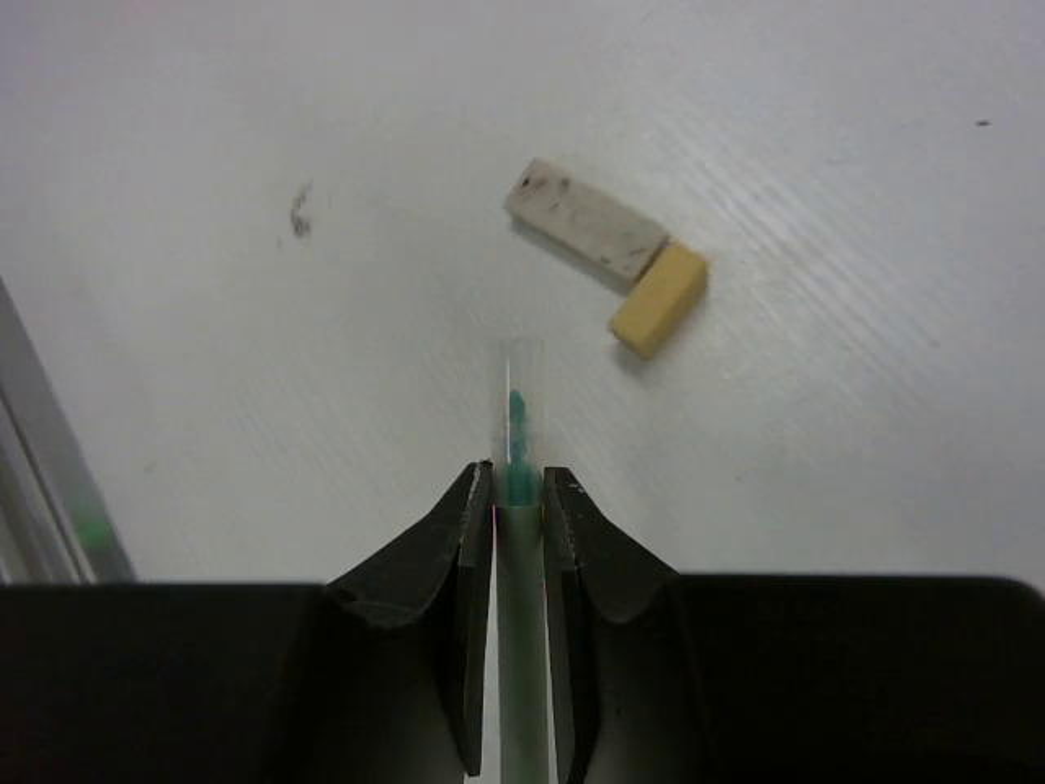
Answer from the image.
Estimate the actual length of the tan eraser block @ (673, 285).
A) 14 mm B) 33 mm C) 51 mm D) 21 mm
B) 33 mm
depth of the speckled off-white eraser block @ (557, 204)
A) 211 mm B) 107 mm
A) 211 mm
